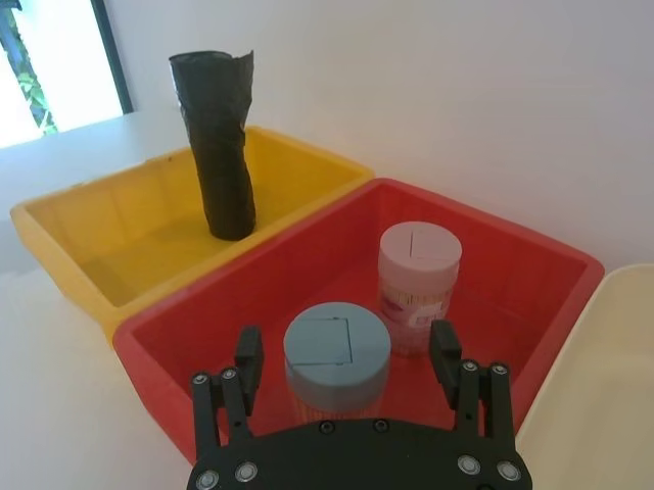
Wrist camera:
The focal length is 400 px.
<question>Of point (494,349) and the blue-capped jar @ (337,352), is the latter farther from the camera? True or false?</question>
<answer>false</answer>
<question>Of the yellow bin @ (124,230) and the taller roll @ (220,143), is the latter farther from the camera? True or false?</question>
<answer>false</answer>
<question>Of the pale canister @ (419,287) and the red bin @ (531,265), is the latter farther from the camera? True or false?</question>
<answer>true</answer>
